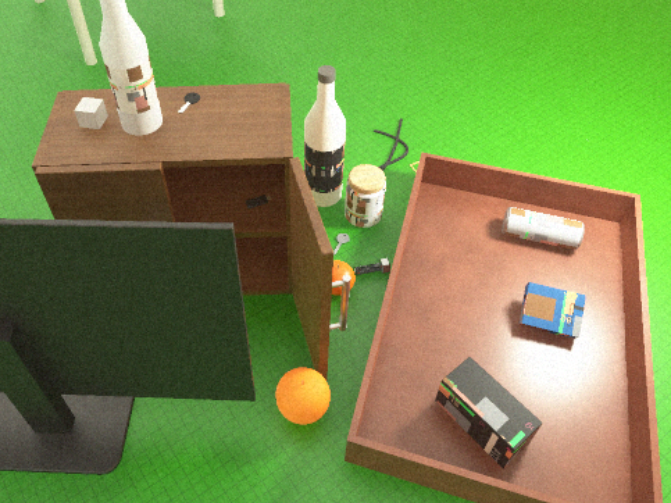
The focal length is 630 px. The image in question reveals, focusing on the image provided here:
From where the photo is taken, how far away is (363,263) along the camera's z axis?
117.3 cm

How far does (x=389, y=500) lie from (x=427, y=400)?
0.530 ft

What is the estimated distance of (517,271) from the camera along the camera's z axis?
1171mm

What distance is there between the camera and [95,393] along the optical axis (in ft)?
2.941

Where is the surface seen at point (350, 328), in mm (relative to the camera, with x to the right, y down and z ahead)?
(24, 129, 1087)

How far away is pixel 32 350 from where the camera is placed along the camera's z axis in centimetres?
79.6

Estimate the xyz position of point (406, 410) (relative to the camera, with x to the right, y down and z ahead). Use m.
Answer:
(0.106, 0.241, 1.000)

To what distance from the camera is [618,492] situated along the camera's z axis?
943mm

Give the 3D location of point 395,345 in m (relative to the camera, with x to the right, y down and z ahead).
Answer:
(0.097, 0.153, 1.068)

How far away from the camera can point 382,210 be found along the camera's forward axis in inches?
49.38

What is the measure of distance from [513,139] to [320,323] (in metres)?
0.739

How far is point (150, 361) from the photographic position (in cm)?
82.1

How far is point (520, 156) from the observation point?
1.363m

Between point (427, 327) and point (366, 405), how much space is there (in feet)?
0.581

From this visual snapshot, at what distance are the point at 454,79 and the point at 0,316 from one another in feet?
3.797

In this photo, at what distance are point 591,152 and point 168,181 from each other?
894mm

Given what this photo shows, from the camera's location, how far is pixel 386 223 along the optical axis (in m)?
1.235
